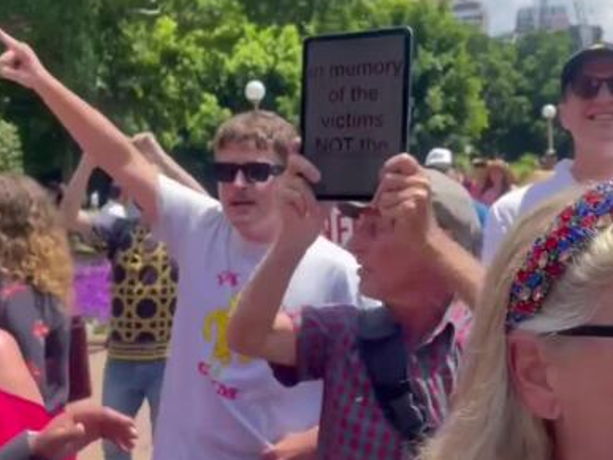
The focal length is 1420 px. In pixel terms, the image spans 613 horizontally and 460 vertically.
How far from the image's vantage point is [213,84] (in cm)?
3639

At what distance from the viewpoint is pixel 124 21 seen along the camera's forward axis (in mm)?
22416

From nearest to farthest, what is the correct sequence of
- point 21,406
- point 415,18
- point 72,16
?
1. point 21,406
2. point 72,16
3. point 415,18

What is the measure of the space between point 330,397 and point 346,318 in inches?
7.9

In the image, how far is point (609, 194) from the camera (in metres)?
2.01

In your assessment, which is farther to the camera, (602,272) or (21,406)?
(21,406)

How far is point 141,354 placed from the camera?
22.9 ft

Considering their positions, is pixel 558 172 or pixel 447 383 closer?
pixel 447 383

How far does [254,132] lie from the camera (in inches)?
170

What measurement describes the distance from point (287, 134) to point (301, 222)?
1.15 meters

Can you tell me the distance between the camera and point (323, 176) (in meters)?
3.15

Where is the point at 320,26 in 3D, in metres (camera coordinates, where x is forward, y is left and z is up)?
(20.35, -0.20, 2.91)

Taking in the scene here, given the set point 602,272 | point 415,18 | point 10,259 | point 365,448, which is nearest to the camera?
point 602,272

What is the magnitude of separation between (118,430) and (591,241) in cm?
171

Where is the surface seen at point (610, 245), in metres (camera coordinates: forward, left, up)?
(1.95, -0.42, -0.02)

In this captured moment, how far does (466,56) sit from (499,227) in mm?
59662

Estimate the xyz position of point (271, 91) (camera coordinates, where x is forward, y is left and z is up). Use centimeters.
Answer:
(4152, 102, 404)

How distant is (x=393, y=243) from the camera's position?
3073 mm

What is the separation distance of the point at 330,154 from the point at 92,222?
4556 millimetres

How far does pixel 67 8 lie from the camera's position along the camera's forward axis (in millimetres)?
17698

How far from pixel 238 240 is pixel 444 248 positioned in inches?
48.9

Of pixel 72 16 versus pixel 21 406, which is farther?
pixel 72 16

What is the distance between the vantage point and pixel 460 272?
3068 millimetres
